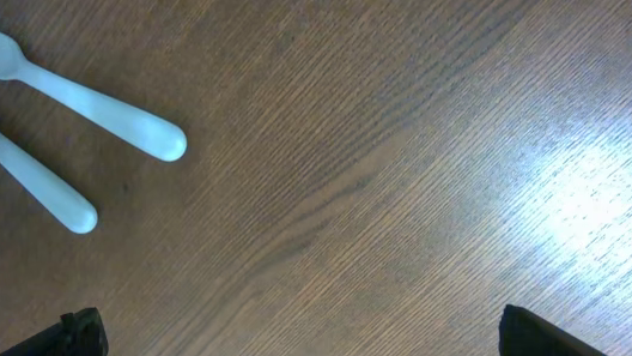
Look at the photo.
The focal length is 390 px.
1. What's the depth of the spot at (342, 211) in this frame?
23.4 cm
2. If you measured straight from the spot at (505, 225) to the spot at (472, 263) with a ruler, what would you get?
2.9 cm
3. Could you estimate how far the spot at (202, 4) is from the camera?
21.6 cm
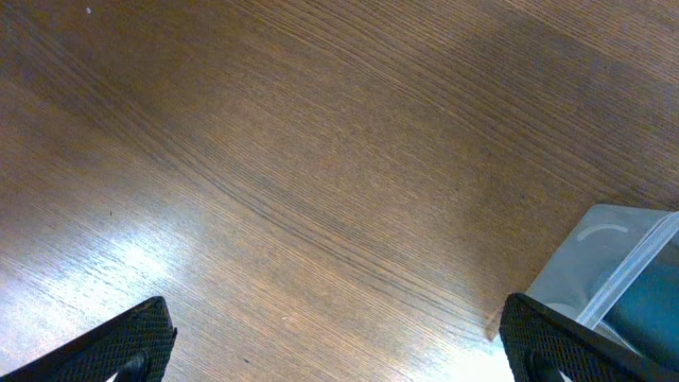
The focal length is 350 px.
4. What's the depth of the spot at (439, 339) in this frame?
32.4 cm
5. If you measured straight from the spot at (300, 276) to the spot at (608, 354) with a ruler, what would you get?
29.4 cm
6. Could you estimate how far the spot at (21, 223) is from the camera?
37.5 cm
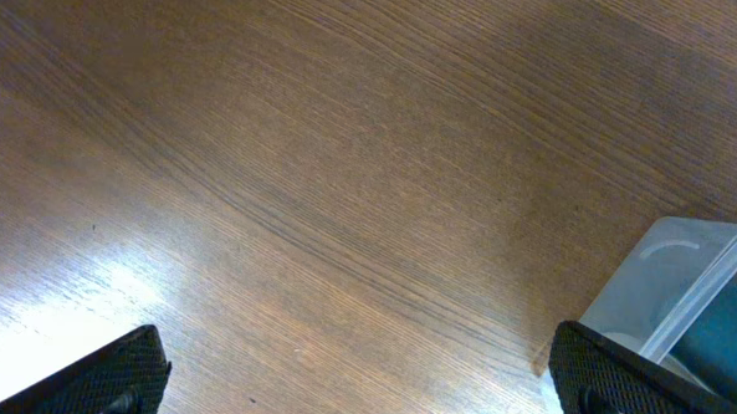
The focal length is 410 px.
7. What's the depth of the spot at (175, 358) in this frame?
36.0 cm
8. If you measured straight from the spot at (175, 358) to the spot at (660, 9) with a ruler, what would you get?
47.5 cm
9. Could you estimate how far the spot at (439, 143) is from the camera?
31.1 cm
